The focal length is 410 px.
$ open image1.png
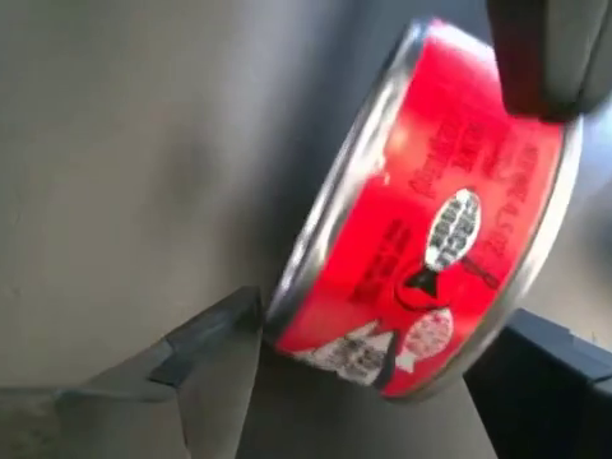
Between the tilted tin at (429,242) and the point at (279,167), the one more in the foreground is the tilted tin at (429,242).
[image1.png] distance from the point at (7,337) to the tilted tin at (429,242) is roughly eleven centimetres
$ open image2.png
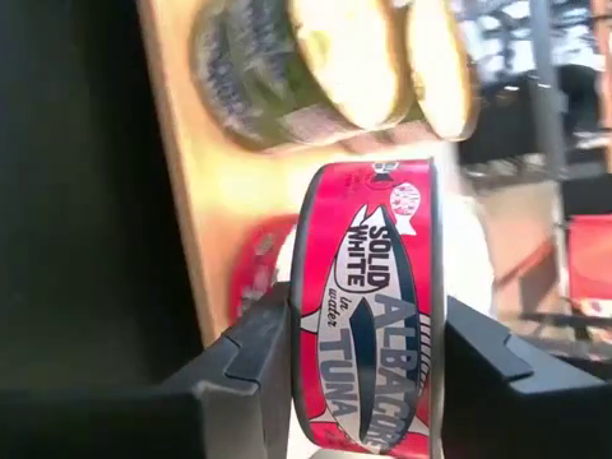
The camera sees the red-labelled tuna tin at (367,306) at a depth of eight centimetres.
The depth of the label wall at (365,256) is nine centimetres.
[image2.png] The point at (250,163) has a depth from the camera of twenty-one centimetres.
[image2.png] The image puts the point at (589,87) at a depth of two hundred forty-seven centimetres.
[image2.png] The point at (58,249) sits eighteen centimetres from the camera.
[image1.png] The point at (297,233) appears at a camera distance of fourteen centimetres.
